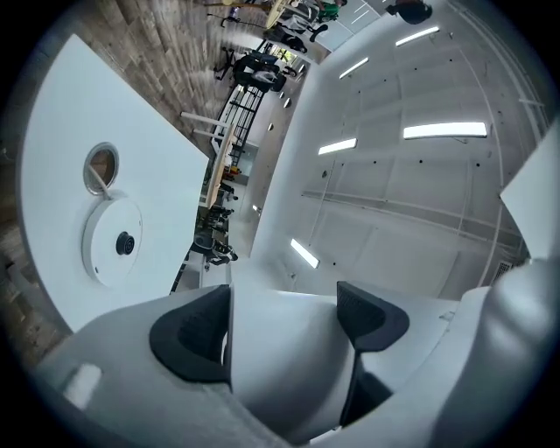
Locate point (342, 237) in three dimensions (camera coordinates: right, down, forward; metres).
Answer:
(1.314, 0.349, 2.691)

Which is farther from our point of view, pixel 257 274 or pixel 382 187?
pixel 257 274

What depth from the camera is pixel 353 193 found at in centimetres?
274.6

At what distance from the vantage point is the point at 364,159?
8.645 ft

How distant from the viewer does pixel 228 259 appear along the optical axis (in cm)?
271.4

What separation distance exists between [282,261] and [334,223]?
236.1cm

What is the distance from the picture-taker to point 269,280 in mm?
3652

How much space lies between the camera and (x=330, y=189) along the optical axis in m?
3.476

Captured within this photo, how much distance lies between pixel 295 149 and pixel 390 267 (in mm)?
3988

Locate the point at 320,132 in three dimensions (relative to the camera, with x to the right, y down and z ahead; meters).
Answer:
(1.354, -3.086, 3.981)

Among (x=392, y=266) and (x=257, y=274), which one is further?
(x=257, y=274)

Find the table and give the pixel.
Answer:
(52, 122)

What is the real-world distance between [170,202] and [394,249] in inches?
101.34

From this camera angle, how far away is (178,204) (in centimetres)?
39.8

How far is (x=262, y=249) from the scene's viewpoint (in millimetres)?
4429

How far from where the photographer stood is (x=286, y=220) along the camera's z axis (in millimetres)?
4443

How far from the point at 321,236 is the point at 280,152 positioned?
2.764 metres

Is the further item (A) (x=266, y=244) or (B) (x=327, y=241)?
(A) (x=266, y=244)
